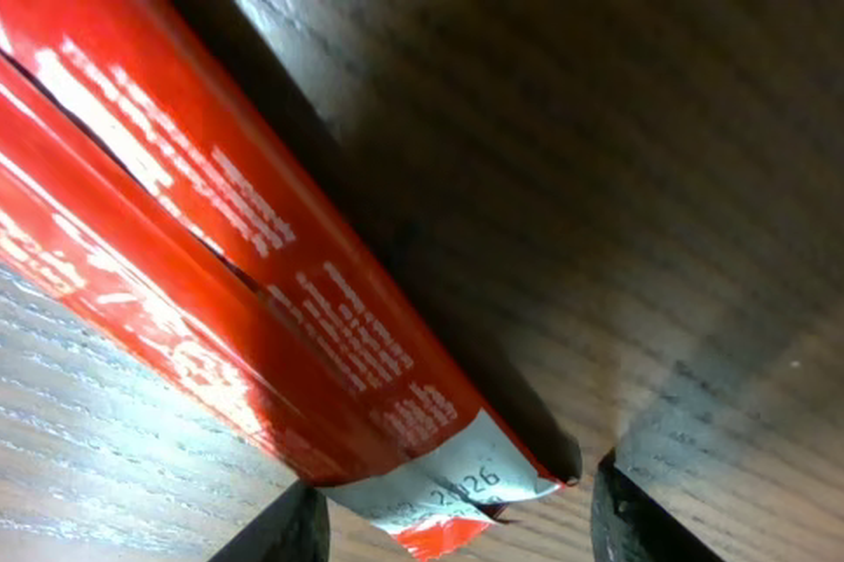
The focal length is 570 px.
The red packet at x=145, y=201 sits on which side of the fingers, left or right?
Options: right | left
left

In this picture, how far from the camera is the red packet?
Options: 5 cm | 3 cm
5 cm

